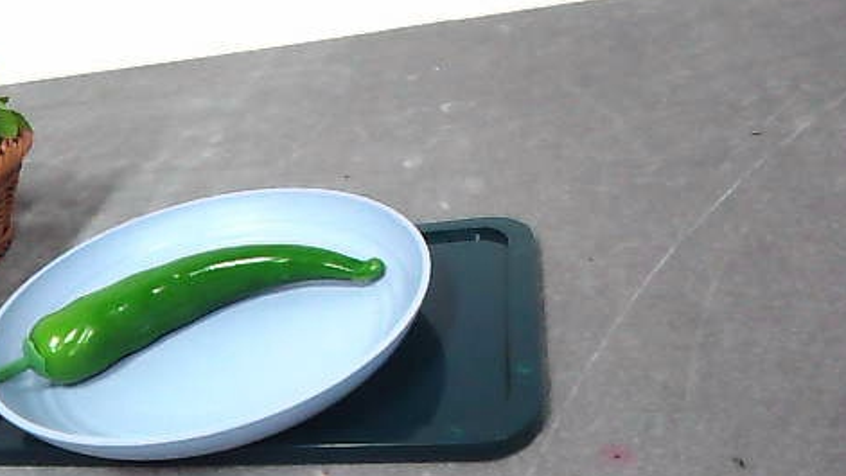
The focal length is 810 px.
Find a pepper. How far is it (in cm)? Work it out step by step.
Location: (79, 340)
Edges: (22, 356), (330, 251)
Span in pixels = √((330 − 22)² + (356 − 251)²) = 325 px
Physical span ≈ 14.4 cm
Depth = focal length × physical span / span in pixels = 810 × 14.4 / 325 = 35.9 cm
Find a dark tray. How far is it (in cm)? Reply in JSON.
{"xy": [458, 392], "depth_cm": 31.1}
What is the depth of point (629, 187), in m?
0.412
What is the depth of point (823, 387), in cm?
28.1
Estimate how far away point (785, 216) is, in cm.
36.5
